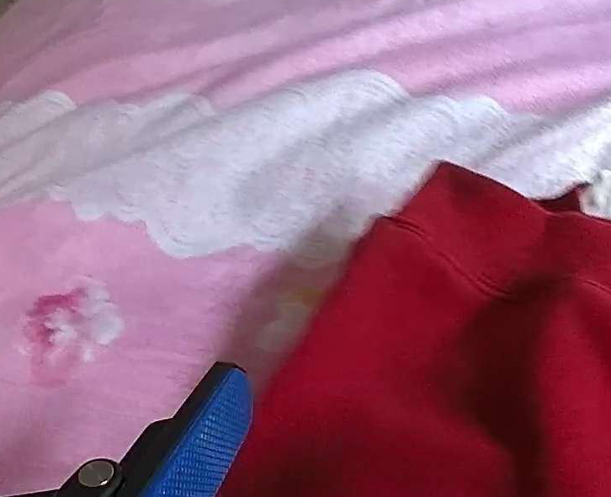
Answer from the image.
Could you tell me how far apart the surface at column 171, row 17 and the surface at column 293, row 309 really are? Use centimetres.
It comes to 36.6 centimetres.
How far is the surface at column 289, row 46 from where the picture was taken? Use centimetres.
That's 39.4 centimetres.
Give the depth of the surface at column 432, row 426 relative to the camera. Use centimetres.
16.6 centimetres.
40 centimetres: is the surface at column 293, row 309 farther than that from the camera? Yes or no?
No
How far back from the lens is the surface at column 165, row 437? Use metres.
It's roughly 0.091 metres from the lens.
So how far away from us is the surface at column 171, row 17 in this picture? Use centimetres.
It's 47.9 centimetres away.
